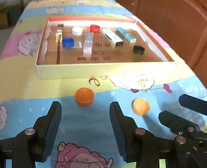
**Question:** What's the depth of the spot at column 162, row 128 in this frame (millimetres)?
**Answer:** 213 mm

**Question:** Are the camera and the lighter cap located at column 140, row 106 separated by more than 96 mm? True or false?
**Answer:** True

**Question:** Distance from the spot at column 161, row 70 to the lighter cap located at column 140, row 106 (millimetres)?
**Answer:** 120 mm

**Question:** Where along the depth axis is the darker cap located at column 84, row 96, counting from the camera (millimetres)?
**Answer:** 220 mm

